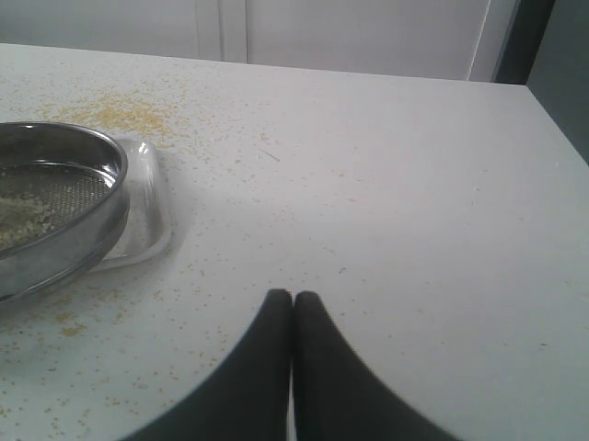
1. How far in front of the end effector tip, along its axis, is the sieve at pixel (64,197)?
~27.7 centimetres.
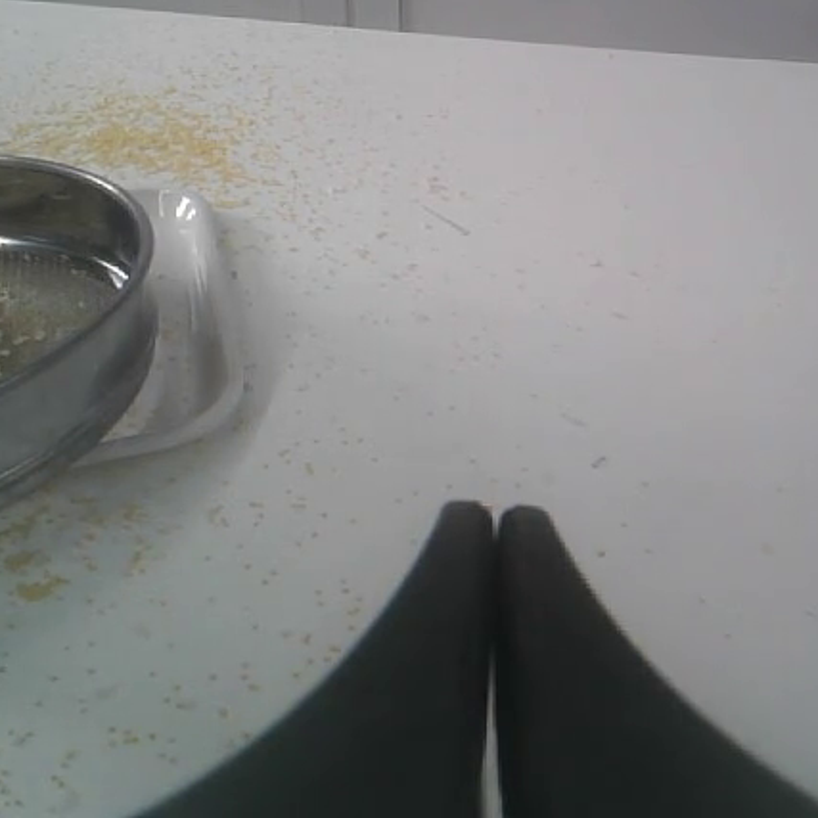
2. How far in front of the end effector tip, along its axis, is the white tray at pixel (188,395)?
~24.2 centimetres.
